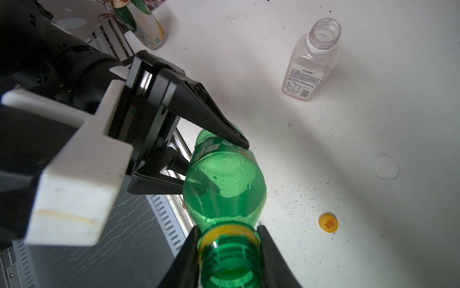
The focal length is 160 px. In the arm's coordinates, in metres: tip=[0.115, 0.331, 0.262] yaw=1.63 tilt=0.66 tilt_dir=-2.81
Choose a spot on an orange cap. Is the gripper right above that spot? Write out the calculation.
Orange cap: at (327, 222)
Going straight down, the gripper lands at: (229, 234)
Gap right in the image ≈ 0.135 m
Gap up in the image ≈ -0.053 m (measured parallel to the ground, though from here the point appears above the landing spot)
Image right, in the arm's axes = (cos(yaw), sin(yaw)) = (cos(1.63), sin(1.63)) = (-0.059, 0.998)
Image up, in the arm's axes = (-sin(yaw), cos(yaw)) = (-0.998, -0.059)
Move = gap right × image right + gap up × image up = 0.135 × (-0.059, 0.998) + (-0.053) × (-0.998, -0.059) = (0.045, 0.138) m
Goal = tip + move = (0.115, 0.331) + (0.045, 0.138) = (0.160, 0.469) m
Distance to move = √(0.045² + 0.138²) = 0.145 m
Lined up (within 0.02 m)? 0.145 ≥ 0.02, so no
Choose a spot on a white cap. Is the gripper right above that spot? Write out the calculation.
White cap: at (386, 167)
Going straight down, the gripper lands at: (229, 234)
Gap right in the image ≈ 0.251 m
Gap up in the image ≈ 0.042 m
Image right, in the arm's axes = (cos(yaw), sin(yaw)) = (cos(1.63), sin(1.63)) = (-0.059, 0.998)
Image up, in the arm's axes = (-sin(yaw), cos(yaw)) = (-0.998, -0.059)
Move = gap right × image right + gap up × image up = 0.251 × (-0.059, 0.998) + 0.042 × (-0.998, -0.059) = (-0.057, 0.248) m
Goal = tip + move = (0.115, 0.331) + (-0.057, 0.248) = (0.058, 0.579) m
Distance to move = √((-0.057)² + 0.248²) = 0.254 m
Lined up (within 0.02 m)? 0.254 ≥ 0.02, so no
